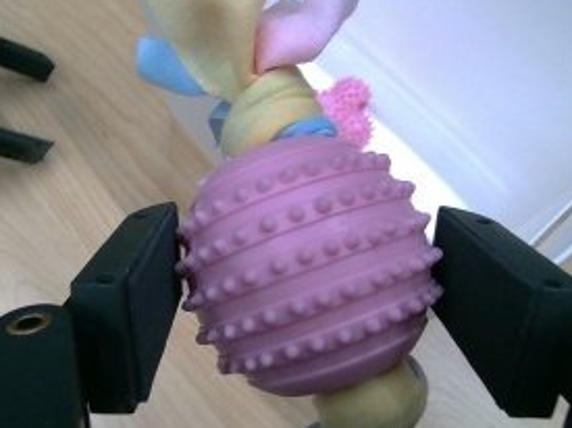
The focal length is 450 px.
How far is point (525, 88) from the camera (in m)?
0.28
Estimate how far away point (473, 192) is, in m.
0.33
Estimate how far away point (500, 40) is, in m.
0.28
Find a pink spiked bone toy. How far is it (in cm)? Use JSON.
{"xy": [304, 264], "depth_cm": 7.8}
